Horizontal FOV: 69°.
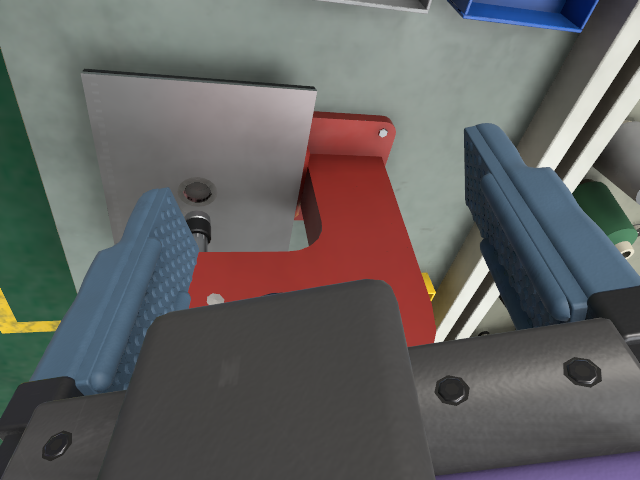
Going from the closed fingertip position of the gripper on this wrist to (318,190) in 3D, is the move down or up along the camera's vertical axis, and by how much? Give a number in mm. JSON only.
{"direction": "up", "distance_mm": 46}

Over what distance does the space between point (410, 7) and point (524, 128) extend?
29.9 cm

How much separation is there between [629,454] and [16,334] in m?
2.49

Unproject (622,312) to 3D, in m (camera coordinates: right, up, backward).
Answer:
(0.052, -0.012, -0.080)

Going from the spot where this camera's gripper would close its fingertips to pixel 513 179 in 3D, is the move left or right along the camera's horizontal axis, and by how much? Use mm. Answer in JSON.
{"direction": "right", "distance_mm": 48}

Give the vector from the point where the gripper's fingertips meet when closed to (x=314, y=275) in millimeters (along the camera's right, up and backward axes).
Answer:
(-6, -52, -327)

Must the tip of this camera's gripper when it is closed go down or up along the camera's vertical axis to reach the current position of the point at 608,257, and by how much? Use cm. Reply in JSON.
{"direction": "down", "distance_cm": 1.9}

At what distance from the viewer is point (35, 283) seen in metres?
1.88

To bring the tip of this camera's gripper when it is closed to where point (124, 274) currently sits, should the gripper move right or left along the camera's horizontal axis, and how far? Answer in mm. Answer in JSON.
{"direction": "left", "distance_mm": 51}

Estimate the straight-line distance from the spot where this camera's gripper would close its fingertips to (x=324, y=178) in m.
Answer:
0.45

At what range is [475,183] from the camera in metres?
0.14

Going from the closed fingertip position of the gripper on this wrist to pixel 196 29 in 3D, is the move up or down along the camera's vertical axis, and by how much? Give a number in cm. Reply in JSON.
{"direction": "up", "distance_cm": 21.3}

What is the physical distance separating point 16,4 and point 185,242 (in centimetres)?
46.2

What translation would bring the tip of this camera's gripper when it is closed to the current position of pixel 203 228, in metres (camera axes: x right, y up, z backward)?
(-0.132, -0.003, -0.375)

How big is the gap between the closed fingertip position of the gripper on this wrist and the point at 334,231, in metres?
0.38

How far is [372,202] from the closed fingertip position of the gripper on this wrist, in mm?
432

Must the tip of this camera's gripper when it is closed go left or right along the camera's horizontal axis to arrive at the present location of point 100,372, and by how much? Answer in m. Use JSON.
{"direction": "left", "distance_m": 0.046}

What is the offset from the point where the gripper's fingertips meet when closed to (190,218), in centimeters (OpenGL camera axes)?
(-14.9, 0.9, -38.3)

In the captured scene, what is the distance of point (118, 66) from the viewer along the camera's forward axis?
0.52m

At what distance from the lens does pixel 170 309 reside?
13.9 cm
